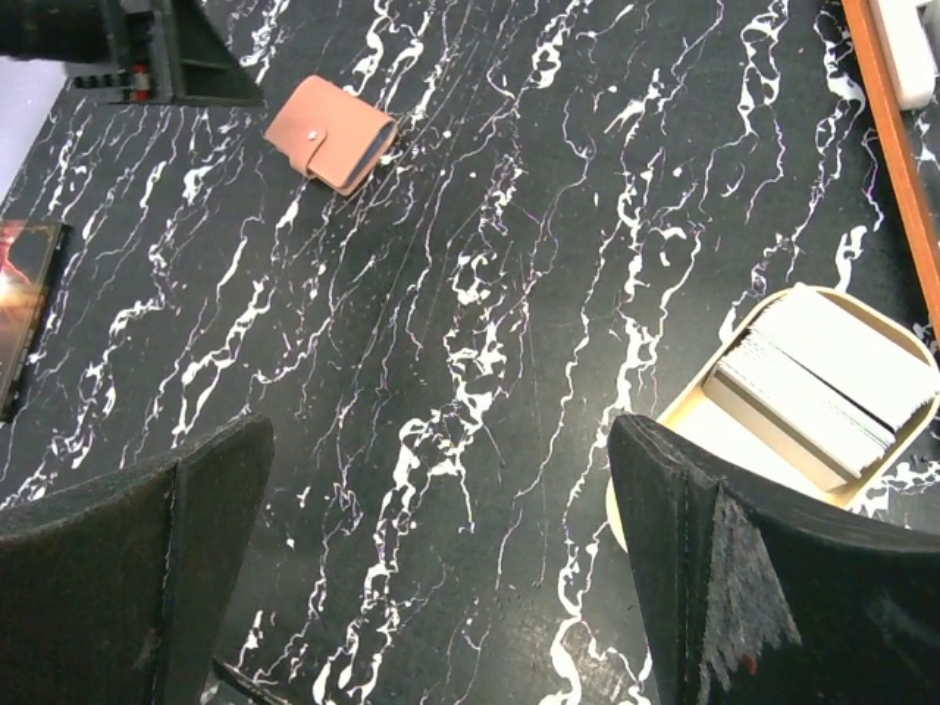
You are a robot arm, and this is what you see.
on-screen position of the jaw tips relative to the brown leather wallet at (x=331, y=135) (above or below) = Below.
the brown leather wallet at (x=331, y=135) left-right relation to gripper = Left.
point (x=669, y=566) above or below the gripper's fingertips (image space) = Below.
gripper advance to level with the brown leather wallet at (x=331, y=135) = 37.5 cm.
